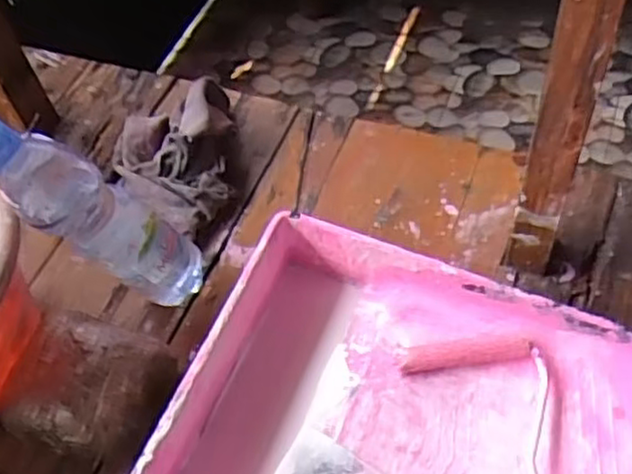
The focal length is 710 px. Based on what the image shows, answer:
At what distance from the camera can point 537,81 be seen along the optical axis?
5.991 feet

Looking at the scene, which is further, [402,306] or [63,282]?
[63,282]

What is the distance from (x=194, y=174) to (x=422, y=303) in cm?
26.7

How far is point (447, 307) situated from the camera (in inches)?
23.90

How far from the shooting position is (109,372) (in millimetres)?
558

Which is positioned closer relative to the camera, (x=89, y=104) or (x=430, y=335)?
(x=430, y=335)

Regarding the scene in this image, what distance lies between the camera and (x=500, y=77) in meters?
1.87

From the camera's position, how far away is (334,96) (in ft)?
6.28

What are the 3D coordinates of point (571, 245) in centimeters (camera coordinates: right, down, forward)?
(24.1, 0.8, 66.7)

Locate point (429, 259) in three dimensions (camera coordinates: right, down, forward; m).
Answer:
(0.094, 0.019, 0.589)

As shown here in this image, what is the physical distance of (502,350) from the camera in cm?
57.4

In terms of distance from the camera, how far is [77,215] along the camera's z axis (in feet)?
1.82

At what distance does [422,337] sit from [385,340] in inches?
1.29

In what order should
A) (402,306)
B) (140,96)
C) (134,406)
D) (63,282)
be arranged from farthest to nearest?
(140,96) → (63,282) → (402,306) → (134,406)

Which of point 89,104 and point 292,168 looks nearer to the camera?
point 292,168

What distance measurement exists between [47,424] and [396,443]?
0.27 m

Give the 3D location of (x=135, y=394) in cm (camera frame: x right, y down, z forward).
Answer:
(-14.2, 12.4, 55.7)

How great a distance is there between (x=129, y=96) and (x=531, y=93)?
123.7 cm

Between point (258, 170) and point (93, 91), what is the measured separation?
0.788ft

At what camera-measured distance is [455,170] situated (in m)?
0.74

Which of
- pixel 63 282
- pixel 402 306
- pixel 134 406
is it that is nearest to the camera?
pixel 134 406

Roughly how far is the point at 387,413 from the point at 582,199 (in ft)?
1.00

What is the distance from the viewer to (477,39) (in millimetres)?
1981
